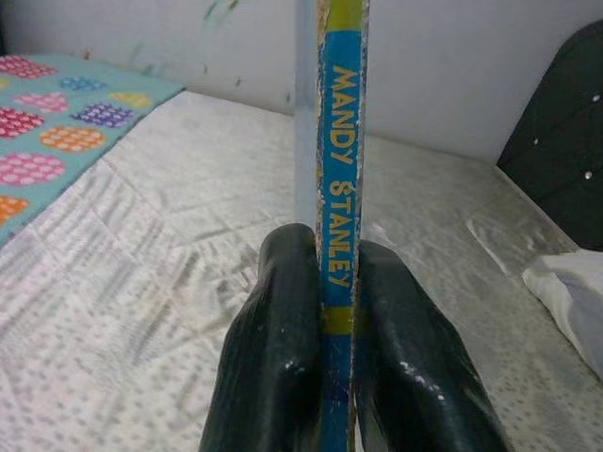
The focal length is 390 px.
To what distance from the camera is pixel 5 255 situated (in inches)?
20.98

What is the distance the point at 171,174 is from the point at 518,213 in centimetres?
95.9

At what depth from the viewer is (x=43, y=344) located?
17.27 inches

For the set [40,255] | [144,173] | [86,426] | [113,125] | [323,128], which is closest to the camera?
[323,128]

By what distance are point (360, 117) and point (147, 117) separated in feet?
3.59

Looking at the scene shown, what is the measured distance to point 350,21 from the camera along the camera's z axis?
0.07 metres

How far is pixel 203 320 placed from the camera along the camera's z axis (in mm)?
521

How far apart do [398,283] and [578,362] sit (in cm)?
77.2

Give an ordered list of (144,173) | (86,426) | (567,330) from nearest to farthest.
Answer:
1. (86,426)
2. (567,330)
3. (144,173)

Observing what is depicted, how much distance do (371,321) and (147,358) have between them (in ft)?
1.50

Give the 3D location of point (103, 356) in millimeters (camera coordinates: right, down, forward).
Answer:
(-236, 151, 444)

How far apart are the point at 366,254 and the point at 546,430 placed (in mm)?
597

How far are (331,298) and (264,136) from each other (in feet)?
3.59

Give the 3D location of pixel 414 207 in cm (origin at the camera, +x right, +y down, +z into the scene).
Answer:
(27.4, -4.8, 97.9)

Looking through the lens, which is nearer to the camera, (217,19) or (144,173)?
(144,173)

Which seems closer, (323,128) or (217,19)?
(323,128)

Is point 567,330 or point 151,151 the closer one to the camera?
point 567,330

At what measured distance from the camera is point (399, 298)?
68 mm

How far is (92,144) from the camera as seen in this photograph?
84.6cm

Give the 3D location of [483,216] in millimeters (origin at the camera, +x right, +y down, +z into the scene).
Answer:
(482, -28, 1044)

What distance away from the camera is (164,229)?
0.66 metres

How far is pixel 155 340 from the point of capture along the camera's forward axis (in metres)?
0.48

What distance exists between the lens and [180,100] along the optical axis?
1197 millimetres
